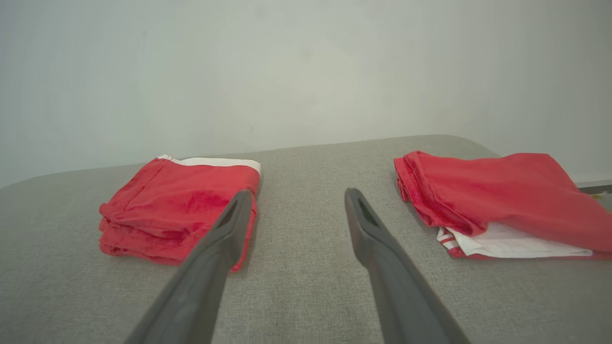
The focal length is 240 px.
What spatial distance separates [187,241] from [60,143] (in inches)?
29.00

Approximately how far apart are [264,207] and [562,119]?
33.98 inches

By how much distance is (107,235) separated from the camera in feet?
0.757

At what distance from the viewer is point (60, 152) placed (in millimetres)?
642

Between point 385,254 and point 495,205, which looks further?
point 495,205

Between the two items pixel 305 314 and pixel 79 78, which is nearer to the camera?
pixel 305 314

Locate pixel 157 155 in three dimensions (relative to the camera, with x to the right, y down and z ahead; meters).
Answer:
(-0.424, -0.098, 0.654)

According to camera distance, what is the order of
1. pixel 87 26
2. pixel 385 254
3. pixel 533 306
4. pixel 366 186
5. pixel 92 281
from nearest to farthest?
pixel 385 254 → pixel 533 306 → pixel 92 281 → pixel 366 186 → pixel 87 26

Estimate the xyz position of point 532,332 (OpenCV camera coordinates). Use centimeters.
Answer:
(16.9, 10.8, 16.5)

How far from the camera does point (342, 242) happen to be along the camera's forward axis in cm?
24.2

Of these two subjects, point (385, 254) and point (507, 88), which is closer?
point (385, 254)

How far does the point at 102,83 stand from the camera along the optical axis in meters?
0.558

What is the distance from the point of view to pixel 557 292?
0.607 ft

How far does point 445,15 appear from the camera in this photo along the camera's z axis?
1.654 feet

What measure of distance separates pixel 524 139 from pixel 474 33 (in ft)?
1.141

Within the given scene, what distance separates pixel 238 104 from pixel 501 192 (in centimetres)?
56.3

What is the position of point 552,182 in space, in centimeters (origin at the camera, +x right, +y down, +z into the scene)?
(28.6, -0.8, 26.0)

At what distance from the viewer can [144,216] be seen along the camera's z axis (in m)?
0.224

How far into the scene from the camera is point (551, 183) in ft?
0.839

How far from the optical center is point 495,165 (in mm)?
293

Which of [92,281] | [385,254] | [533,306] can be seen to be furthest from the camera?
[92,281]

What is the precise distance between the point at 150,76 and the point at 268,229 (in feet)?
1.794

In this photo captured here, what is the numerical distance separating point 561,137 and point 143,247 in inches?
40.13
